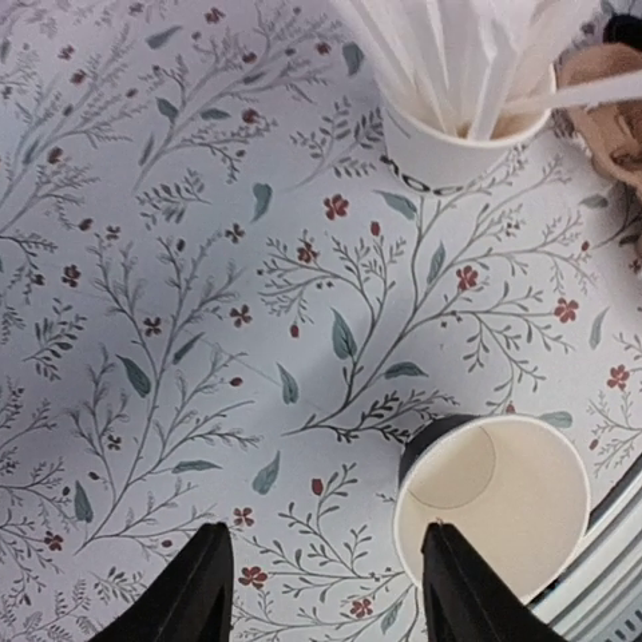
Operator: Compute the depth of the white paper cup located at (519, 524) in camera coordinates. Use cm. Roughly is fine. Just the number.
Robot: 20
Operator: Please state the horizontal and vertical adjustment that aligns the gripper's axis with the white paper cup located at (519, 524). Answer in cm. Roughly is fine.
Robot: 10 to the right; 10 down
